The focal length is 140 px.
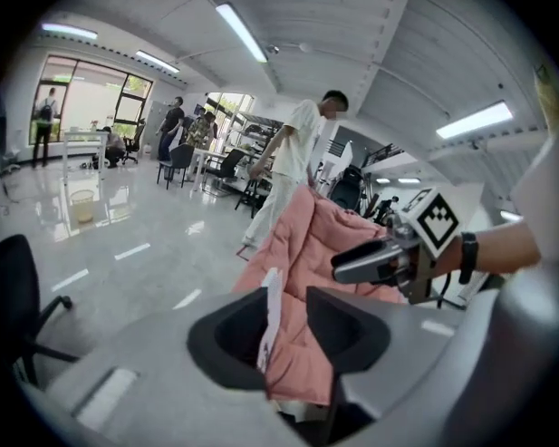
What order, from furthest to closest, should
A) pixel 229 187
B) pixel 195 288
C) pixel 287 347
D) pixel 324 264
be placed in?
pixel 229 187 → pixel 195 288 → pixel 324 264 → pixel 287 347

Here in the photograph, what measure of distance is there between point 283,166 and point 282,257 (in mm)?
757

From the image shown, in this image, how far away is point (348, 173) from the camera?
1.52 m

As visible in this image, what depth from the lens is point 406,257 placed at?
12.8 centimetres

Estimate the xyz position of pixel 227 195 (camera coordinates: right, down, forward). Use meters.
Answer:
(-1.043, -0.566, 2.639)

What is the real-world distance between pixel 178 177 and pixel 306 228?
3148 millimetres

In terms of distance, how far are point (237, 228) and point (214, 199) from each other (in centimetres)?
89.8

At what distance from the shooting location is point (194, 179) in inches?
105.34

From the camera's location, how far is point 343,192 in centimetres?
144.0

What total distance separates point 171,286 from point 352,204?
1.78 metres

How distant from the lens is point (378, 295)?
19.51 inches

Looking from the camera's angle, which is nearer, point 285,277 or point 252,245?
point 285,277

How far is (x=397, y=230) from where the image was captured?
0.17 metres

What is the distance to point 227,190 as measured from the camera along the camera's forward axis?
287.6 cm

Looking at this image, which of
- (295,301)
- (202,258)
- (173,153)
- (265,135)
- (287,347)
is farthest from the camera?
(265,135)

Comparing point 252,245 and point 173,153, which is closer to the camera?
point 252,245

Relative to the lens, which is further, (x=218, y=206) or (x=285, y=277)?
(x=218, y=206)

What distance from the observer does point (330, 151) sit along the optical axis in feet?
21.85

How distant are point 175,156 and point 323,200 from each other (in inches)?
86.41

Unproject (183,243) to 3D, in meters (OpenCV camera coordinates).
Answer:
(-0.878, 0.185, 1.104)

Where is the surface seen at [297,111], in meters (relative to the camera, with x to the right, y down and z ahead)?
(0.133, -0.847, 0.849)

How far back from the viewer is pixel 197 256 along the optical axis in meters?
1.06

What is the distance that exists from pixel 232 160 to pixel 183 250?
73.00 inches
